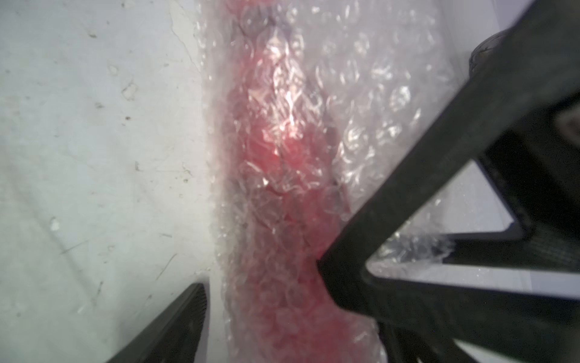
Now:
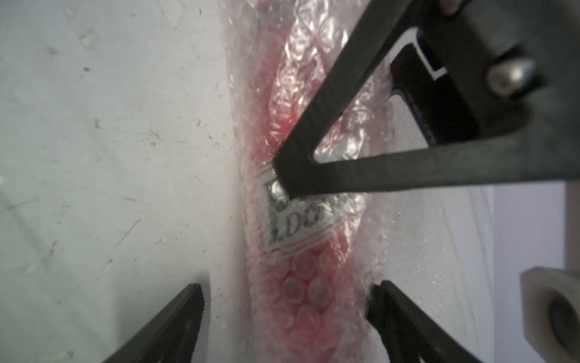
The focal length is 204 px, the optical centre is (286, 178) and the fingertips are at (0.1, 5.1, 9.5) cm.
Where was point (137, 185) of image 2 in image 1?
[173, 221]
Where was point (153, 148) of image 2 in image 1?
[185, 184]
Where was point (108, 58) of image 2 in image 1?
[145, 107]
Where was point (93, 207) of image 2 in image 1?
[135, 245]
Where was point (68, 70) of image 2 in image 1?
[112, 121]
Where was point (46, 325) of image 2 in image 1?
out of view
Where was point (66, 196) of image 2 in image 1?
[111, 237]
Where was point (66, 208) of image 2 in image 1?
[111, 248]
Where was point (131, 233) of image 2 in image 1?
[168, 268]
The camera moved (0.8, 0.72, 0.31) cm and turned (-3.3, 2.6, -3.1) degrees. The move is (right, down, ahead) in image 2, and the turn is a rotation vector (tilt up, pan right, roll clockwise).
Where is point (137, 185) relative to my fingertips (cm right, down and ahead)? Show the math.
In image 1: (173, 221)
Lens distortion: small
Corrected for the turn = (173, 221) rotated by (3.3, -2.6, 3.1) degrees = (160, 203)
Disparity in x = 160 - 137 = 23 px
Pixels from centre = 160 - 286 = -126 px
Depth = (focal length × move right - pixels from centre × move ahead) / disparity = (204 × 0.8 - (-126) × 0.31) / 23 = (163.2 - (-39.06)) / 23 = 202.26 / 23 = 8.8 cm
Right of the camera = (x - centre x) × depth / focal length = (137 - 286) × 8.8 / 204 = -6.4 cm
Down from the camera = (y - centre y) × depth / focal length = (185 - 178) × 8.8 / 204 = 0.3 cm
Offset = (right, down, depth) - fingertips = (-6.4, 0.3, 8.8) - (0.1, 5.1, 9.5) = (-6.5, -4.8, -0.7) cm
If I closed now, would that point be between the fingertips? no
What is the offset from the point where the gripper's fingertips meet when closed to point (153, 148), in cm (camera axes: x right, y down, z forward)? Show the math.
In image 1: (185, 184)
Lens distortion: small
Corrected for the turn = (185, 184) rotated by (3.3, -2.6, 3.1) degrees = (173, 166)
Disparity in x = 173 - 153 = 20 px
Pixels from centre = 173 - 286 = -113 px
Depth = (focal length × move right - pixels from centre × move ahead) / disparity = (204 × 0.8 - (-113) × 0.31) / 20 = (163.2 - (-35.03)) / 20 = 198.23 / 20 = 9.9 cm
Right of the camera = (x - centre x) × depth / focal length = (153 - 286) × 9.9 / 204 = -6.5 cm
Down from the camera = (y - centre y) × depth / focal length = (148 - 178) × 9.9 / 204 = -1.5 cm
Offset = (right, down, depth) - fingertips = (-6.5, -1.5, 9.9) - (0.1, 5.1, 9.5) = (-6.6, -6.6, 0.4) cm
If I closed now, would that point be between the fingertips? no
